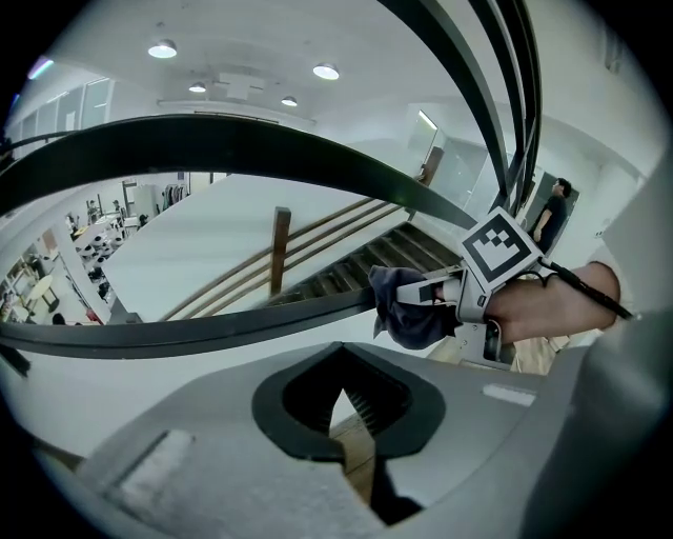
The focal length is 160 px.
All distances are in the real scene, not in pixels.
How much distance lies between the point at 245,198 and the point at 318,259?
1105mm

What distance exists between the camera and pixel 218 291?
1575 millimetres

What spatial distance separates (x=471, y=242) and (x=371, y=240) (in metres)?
2.17

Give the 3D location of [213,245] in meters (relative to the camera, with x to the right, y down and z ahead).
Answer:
(-1.203, -0.171, 1.305)

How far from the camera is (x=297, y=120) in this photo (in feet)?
16.26

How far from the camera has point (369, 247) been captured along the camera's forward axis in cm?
217.2

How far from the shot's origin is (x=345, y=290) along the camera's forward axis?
6.367 feet

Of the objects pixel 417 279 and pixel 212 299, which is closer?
pixel 417 279

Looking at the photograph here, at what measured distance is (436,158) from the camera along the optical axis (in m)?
1.84

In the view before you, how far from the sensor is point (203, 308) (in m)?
1.57

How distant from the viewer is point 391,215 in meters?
2.19

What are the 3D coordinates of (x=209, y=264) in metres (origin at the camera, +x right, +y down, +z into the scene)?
(-1.326, 0.014, 1.379)

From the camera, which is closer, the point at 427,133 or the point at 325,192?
the point at 325,192

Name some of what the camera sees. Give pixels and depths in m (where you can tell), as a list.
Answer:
- rail [189,331]
- cloth [405,311]: 0.228 m

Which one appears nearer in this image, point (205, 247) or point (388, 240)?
point (205, 247)

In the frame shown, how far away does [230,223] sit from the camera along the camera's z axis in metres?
1.28

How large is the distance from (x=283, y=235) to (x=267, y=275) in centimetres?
59.7

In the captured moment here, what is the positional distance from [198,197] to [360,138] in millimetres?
3754
